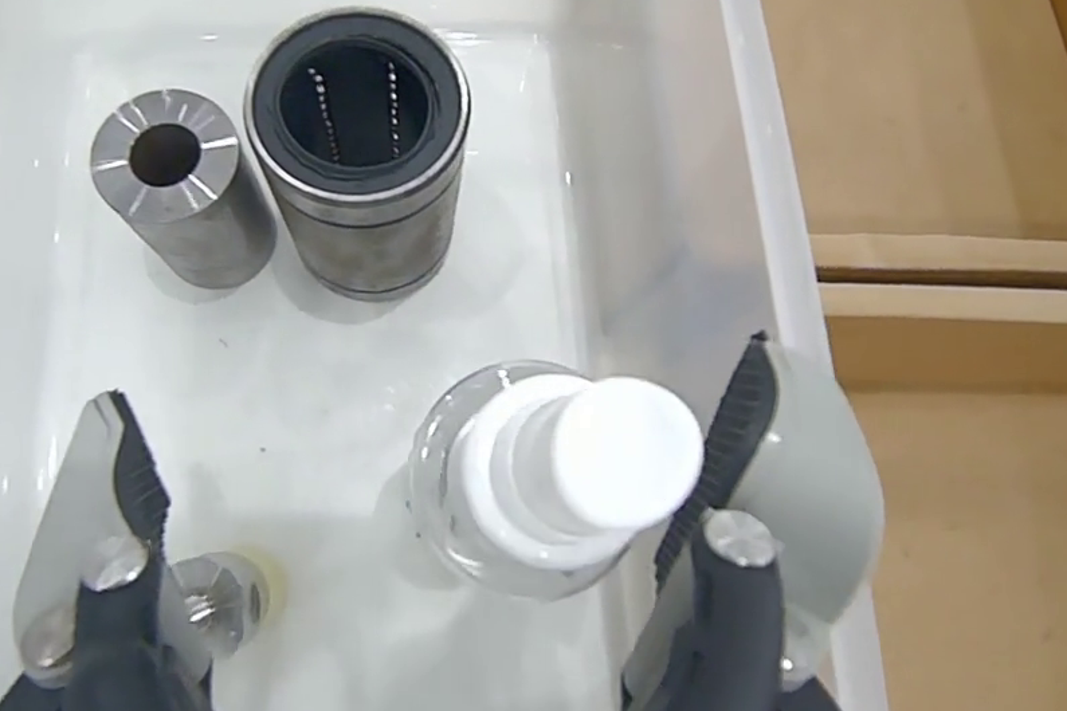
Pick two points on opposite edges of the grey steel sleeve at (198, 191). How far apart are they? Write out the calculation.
Actual size ≈ 5.7 cm
Edge pixels: (117, 107), (265, 261)
Size in pixels = √((265 - 117)² + (261 - 107)²) = 214 px
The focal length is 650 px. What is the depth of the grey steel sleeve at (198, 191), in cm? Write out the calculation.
Distance = focal length × actual size / size in pixels = 650 × 5.7 / 214 = 17.3 cm
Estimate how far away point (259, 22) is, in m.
0.22
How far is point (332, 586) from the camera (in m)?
0.19
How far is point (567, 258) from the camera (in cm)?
21.5
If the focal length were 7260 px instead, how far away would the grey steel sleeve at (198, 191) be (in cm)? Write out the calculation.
Distance = focal length × actual size / size in pixels = 7260 × 5.7 / 214 = 193.4 cm
